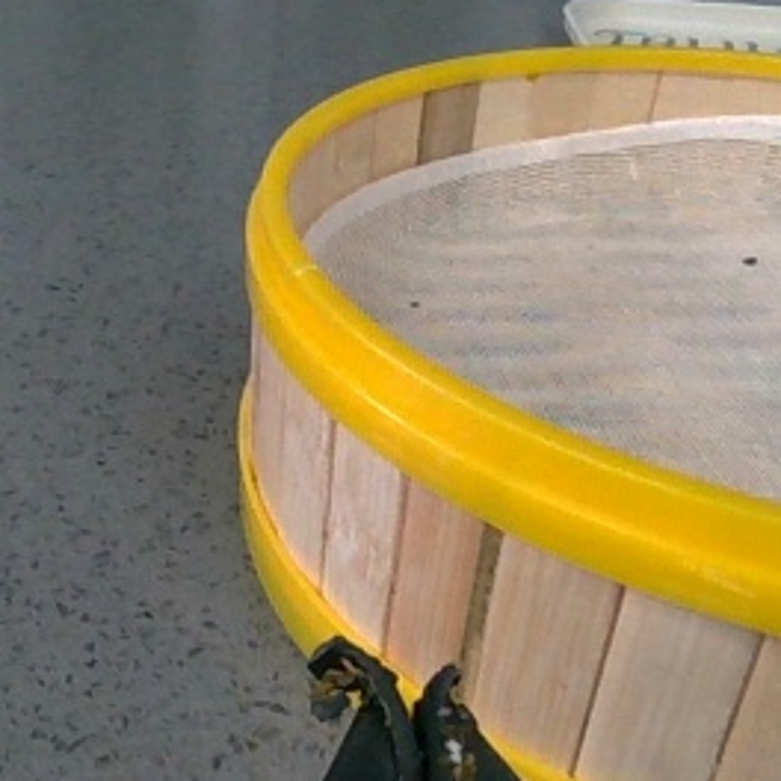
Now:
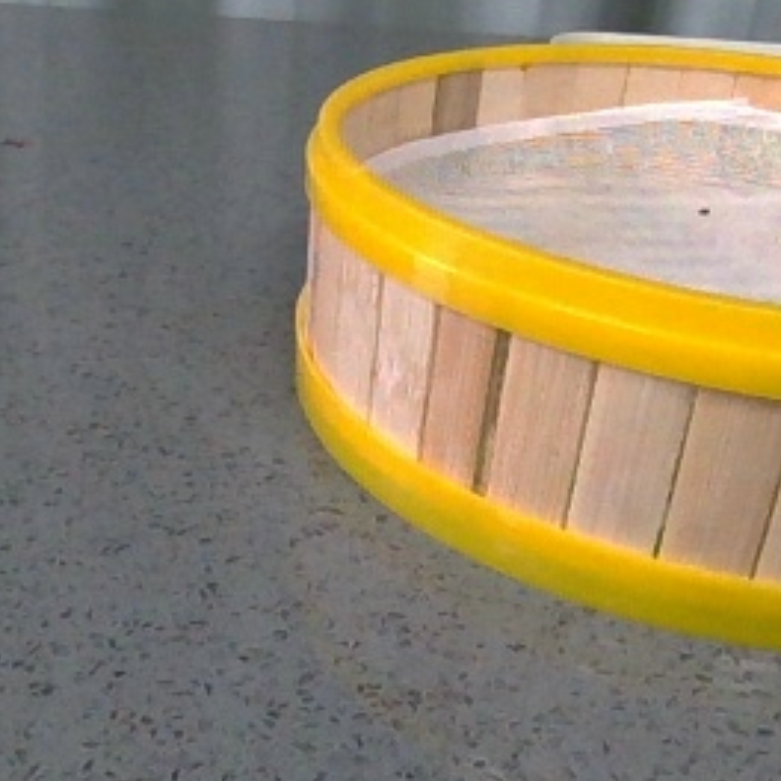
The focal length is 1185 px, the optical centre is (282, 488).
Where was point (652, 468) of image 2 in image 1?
[696, 723]
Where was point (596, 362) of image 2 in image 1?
[621, 586]
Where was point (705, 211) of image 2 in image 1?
[751, 260]
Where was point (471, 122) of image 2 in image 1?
[466, 145]
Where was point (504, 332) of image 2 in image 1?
[494, 528]
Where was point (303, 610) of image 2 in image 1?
out of view
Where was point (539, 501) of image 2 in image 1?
[540, 737]
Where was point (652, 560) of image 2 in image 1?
out of view
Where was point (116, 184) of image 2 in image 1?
[52, 201]
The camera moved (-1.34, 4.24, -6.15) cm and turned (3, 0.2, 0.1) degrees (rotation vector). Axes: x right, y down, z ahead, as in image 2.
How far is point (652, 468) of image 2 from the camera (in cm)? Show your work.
Match in image 1: (696, 723)
Lens distortion: small
Without the rotation = (696, 723) rotated by (-3, -0.2, -0.1) degrees = (697, 787)
Parallax in y = 787 - 468 = 319 px
Pixels from centre = 787 - 488 = 299 px
Depth = (focal length * move down - pixels from centre * move ahead) / parallax = (1185 * 4.24 - 299 * (-6.15)) / 319 = (5024.4 - (-1838.85)) / 319 = 6863.25 / 319 = 21.5 cm
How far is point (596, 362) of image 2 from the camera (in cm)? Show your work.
Match in image 1: (621, 586)
Lens distortion: small
Without the rotation = (621, 586) rotated by (-3, -0.2, -0.1) degrees = (619, 648)
Parallax in y = 648 - 362 = 286 px
Pixels from centre = 648 - 488 = 160 px
Depth = (focal length * move down - pixels from centre * move ahead) / parallax = (1185 * 4.24 - 160 * (-6.15)) / 286 = (5024.4 - (-984)) / 286 = 6008.4 / 286 = 21.0 cm
